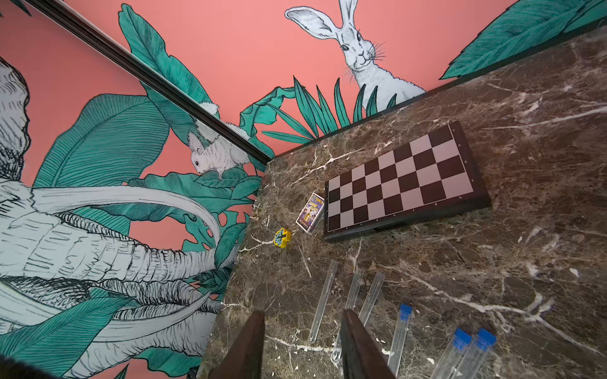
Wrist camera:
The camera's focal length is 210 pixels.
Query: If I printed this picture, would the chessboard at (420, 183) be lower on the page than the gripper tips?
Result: No.
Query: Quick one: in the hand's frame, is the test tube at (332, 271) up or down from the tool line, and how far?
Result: Move 9.4 inches down.
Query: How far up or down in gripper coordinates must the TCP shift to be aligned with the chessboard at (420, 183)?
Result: The gripper should go 2.2 inches down.
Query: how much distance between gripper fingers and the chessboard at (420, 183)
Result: roughly 13.3 inches
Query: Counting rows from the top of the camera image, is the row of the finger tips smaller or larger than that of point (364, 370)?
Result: The row number is smaller for the finger tips.
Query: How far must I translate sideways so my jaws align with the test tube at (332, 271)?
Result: That's 2.5 inches right.
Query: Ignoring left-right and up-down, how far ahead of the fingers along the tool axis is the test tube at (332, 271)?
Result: Roughly 10.3 inches ahead of the tips.
